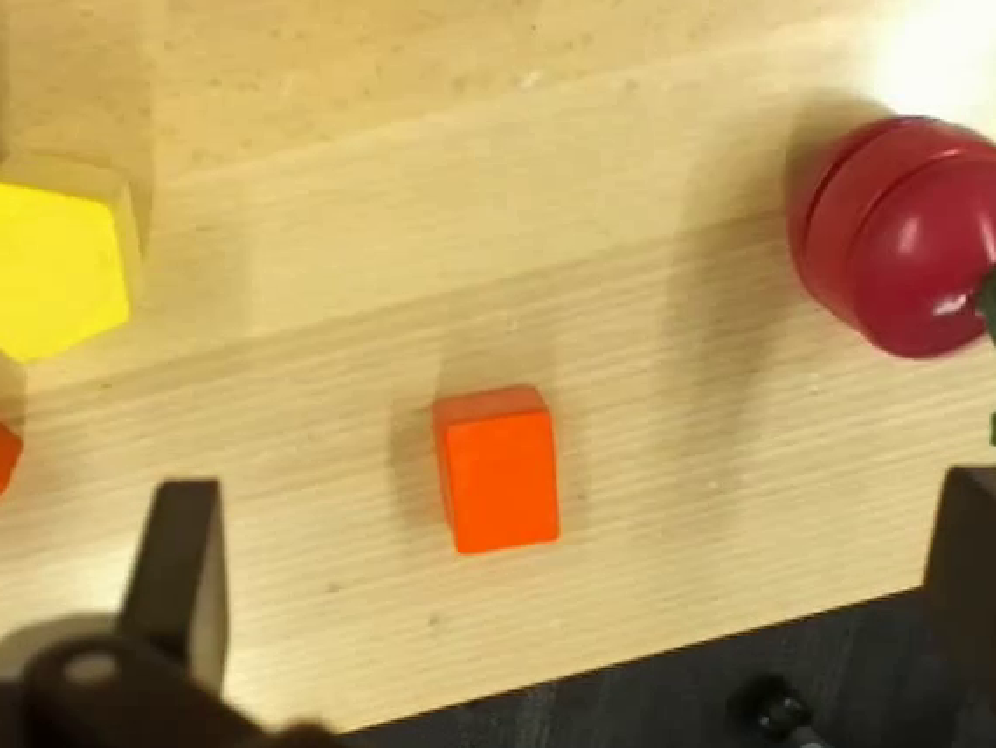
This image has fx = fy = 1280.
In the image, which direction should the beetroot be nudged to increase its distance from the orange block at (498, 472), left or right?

right

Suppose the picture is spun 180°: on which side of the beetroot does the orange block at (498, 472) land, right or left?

right

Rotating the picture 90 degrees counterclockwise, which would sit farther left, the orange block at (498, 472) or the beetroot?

the beetroot

